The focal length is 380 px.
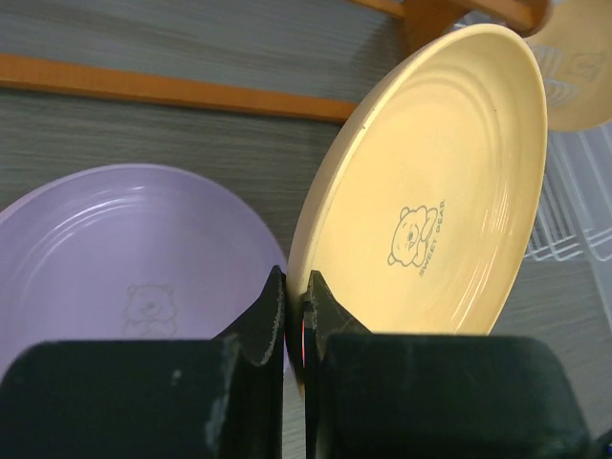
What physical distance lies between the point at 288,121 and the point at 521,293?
0.39 m

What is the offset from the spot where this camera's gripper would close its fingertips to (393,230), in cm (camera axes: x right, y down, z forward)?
(4.5, -1.9, 3.2)

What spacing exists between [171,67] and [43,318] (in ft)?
0.73

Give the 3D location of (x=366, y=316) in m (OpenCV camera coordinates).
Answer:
(0.029, 0.042, 0.185)

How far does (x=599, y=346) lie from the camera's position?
572 millimetres

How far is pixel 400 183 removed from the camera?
0.573 ft

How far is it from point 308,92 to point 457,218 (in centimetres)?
24.4

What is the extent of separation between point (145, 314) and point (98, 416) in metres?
0.26

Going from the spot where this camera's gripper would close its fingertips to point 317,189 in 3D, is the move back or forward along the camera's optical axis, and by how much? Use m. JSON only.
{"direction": "back", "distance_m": 0.031}

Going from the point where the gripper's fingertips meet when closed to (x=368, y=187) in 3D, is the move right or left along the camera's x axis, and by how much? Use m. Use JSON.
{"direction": "right", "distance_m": 0.030}

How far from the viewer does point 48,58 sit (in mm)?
275

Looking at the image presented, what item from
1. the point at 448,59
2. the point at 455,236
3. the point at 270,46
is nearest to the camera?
the point at 448,59

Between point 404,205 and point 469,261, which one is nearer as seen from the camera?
point 404,205

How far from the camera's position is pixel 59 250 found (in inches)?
9.66

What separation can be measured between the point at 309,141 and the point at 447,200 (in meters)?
0.21

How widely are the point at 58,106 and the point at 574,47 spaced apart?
68.3 cm

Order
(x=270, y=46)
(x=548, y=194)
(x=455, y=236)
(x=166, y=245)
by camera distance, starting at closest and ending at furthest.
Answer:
(x=455, y=236) < (x=166, y=245) < (x=270, y=46) < (x=548, y=194)

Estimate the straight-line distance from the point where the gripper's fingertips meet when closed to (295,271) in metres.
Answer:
0.03

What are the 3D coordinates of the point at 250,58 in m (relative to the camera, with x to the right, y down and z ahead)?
(-0.057, -0.171, 0.371)

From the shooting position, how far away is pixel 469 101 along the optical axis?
0.18 meters

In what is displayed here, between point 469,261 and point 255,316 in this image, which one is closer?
point 255,316

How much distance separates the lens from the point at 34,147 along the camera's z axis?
25.6 centimetres

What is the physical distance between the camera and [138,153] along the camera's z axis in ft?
0.95

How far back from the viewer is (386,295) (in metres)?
0.19

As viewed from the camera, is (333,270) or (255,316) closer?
(255,316)

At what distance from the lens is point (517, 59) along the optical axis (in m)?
0.17

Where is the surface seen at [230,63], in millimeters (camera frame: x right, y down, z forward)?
(-73, -161, 357)
